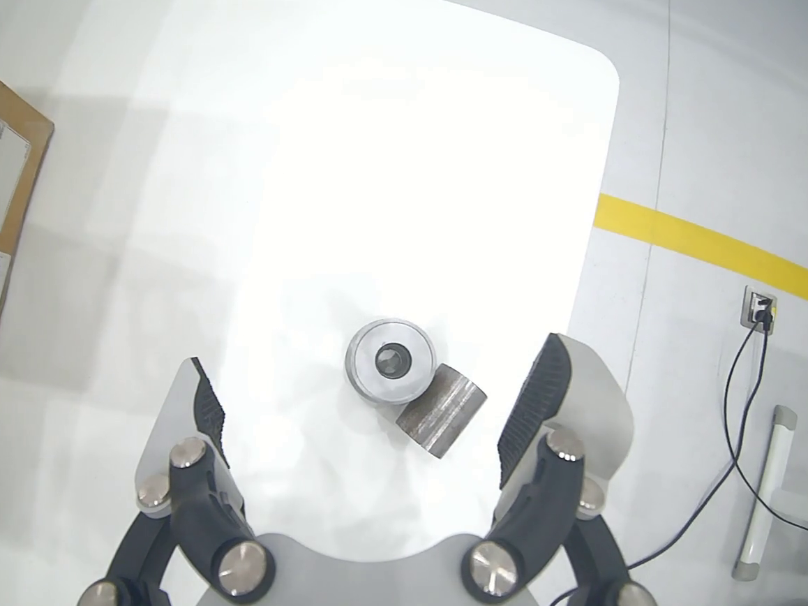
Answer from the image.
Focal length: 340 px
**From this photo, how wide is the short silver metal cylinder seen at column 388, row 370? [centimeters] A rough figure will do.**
The short silver metal cylinder seen at column 388, row 370: about 5 cm.

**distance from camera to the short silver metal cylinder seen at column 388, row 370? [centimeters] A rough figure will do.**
19 cm, roughly.

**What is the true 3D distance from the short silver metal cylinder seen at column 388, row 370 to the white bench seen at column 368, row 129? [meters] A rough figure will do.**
I'd say 0.19 m.

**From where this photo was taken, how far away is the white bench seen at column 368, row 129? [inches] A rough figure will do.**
Close to 10 in.

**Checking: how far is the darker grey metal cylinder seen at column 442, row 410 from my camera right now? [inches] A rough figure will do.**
It's roughly 8 in from the lens.

